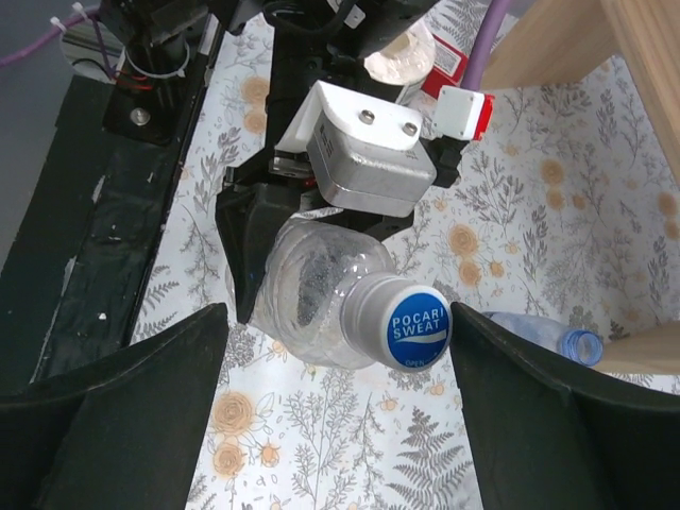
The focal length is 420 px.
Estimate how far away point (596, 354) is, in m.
0.337
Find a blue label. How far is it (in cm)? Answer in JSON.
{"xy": [419, 324], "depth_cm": 13.3}
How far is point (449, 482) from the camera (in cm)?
44.1
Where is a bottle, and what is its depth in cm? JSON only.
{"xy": [334, 302], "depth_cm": 15.7}
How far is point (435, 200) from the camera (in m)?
0.516
